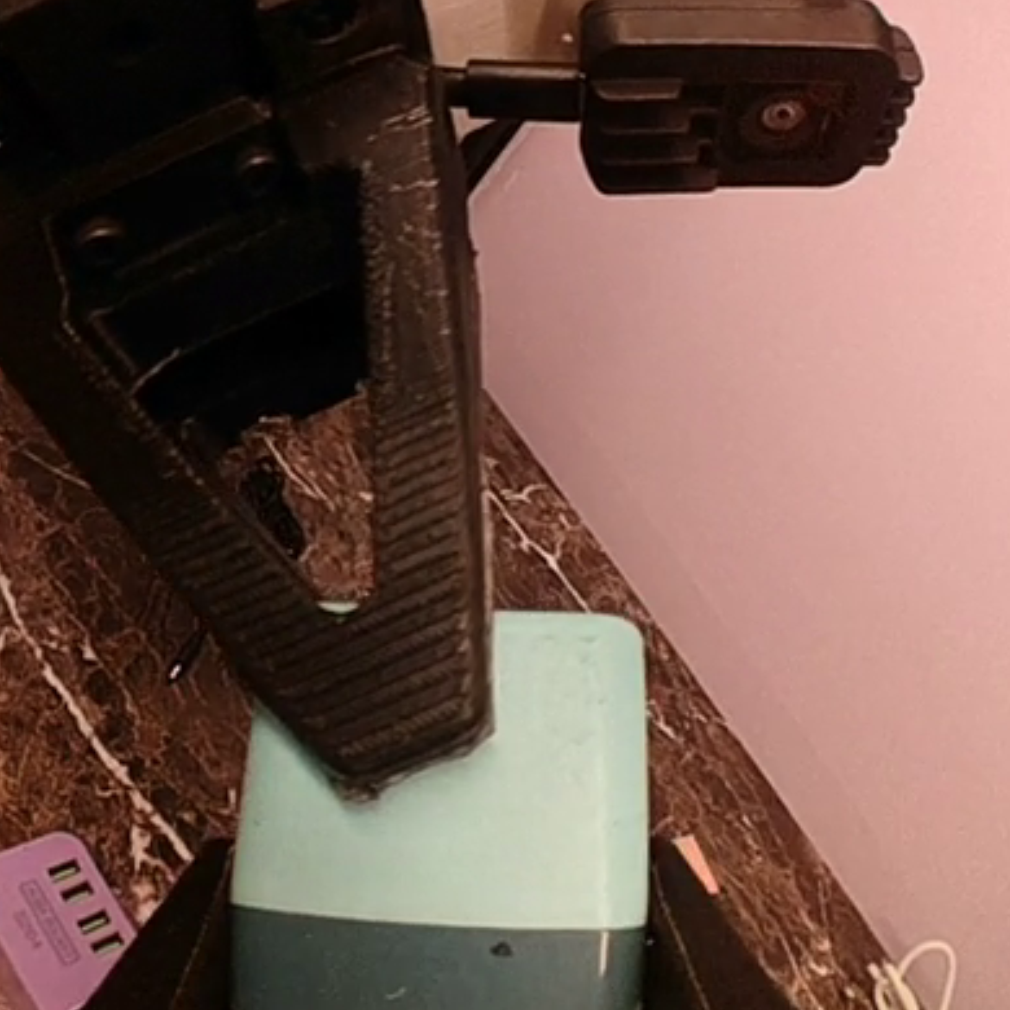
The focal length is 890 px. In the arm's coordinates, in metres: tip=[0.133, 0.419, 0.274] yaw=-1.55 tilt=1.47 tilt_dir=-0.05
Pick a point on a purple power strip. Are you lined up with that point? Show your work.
Purple power strip: pixel (47, 920)
Going straight down, the gripper lands at: (437, 883)
Offset right in the image: about -0.006 m
Offset up in the image: about 0.074 m (measured in the arm's xy plane; from this camera angle, the point appears below the landing spot)
Image right, in the arm's axes = (cos(yaw), sin(yaw)) = (cos(-1.55), sin(-1.55)) = (0.021, -1.000)
Image up, in the arm's axes = (-sin(yaw), cos(yaw)) = (1.000, 0.021)
Move = offset right * image right + offset up * image up = -0.006 * (0.021, -1.000) + 0.074 * (1.000, 0.021) = (0.074, 0.008) m
Goal = tip + move = (0.133, 0.419) + (0.074, 0.008) = (0.207, 0.427) m
Distance to move = sqrt(0.074^2 + 0.008^2) = 0.074 m
Lined up (within 0.02 m)? 0.074 >= 0.02, so no
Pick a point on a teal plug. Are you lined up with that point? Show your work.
Teal plug: pixel (454, 910)
Going straight down, the gripper lands at: (437, 883)
Offset right in the image: about -0.009 m
Offset up in the image: about -0.014 m
Image right, in the arm's axes = (cos(yaw), sin(yaw)) = (cos(-1.55), sin(-1.55)) = (0.021, -1.000)
Image up, in the arm's axes = (-sin(yaw), cos(yaw)) = (1.000, 0.021)
Move = offset right * image right + offset up * image up = -0.009 * (0.021, -1.000) + (-0.014) * (1.000, 0.021) = (-0.014, 0.009) m
Goal = tip + move = (0.133, 0.419) + (-0.014, 0.009) = (0.119, 0.428) m
Distance to move = sqrt((-0.014)^2 + 0.009^2) = 0.017 m
Lined up (within 0.02 m)? 0.017 < 0.02, so yes
